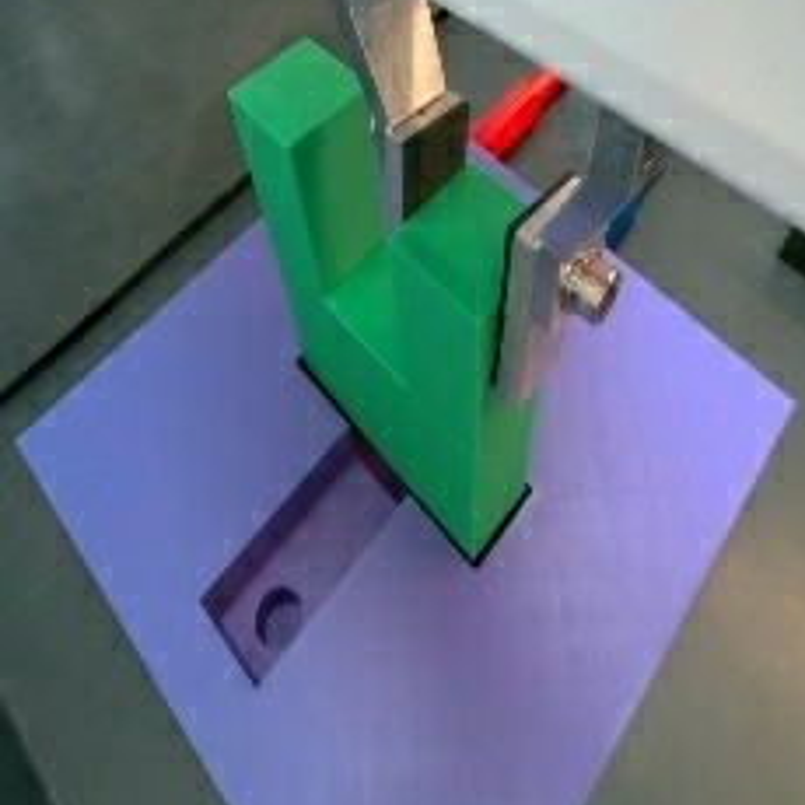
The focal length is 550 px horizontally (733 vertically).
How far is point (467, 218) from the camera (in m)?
0.13
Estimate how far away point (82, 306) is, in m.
0.31
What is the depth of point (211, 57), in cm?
33.1
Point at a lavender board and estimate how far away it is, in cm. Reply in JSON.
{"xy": [435, 715], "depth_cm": 18.3}
